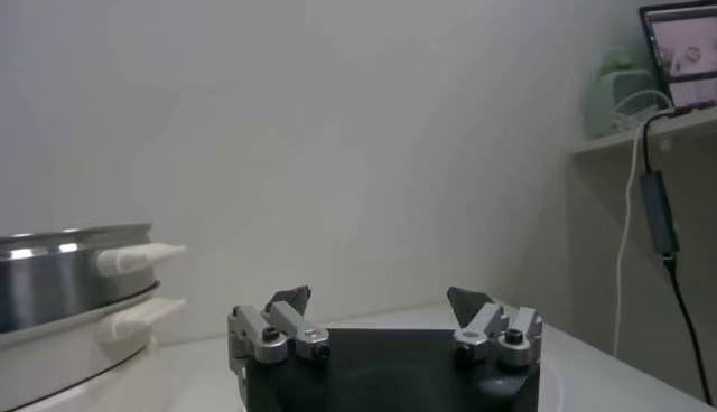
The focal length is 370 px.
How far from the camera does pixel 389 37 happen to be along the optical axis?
29.15 inches

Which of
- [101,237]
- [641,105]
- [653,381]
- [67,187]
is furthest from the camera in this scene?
[641,105]

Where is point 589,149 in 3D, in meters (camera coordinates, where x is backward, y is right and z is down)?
(-0.740, 0.461, -0.118)

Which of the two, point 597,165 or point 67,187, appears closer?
point 67,187

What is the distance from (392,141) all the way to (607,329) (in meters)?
0.640

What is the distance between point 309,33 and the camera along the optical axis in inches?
28.25

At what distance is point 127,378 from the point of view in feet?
1.177

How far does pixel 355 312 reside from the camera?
0.734 metres

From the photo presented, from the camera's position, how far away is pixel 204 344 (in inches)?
26.28

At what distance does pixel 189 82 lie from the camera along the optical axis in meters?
0.688

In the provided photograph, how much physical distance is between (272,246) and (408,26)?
0.521 meters

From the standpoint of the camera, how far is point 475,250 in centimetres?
77.0

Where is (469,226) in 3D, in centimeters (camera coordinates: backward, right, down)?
(-76.8, 22.5, 4.0)

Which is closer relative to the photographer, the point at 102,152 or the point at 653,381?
the point at 653,381

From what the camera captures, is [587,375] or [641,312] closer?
[587,375]

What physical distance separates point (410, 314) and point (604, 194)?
0.514 m

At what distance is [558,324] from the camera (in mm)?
799

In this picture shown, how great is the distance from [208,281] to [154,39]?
464mm

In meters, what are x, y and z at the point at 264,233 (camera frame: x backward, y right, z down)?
(-0.710, -0.189, 0.050)

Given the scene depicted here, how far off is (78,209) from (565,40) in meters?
1.039

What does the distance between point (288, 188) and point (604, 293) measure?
72.9cm

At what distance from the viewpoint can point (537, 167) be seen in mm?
788

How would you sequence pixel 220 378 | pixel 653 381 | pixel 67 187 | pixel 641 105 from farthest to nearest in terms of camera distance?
1. pixel 641 105
2. pixel 67 187
3. pixel 220 378
4. pixel 653 381
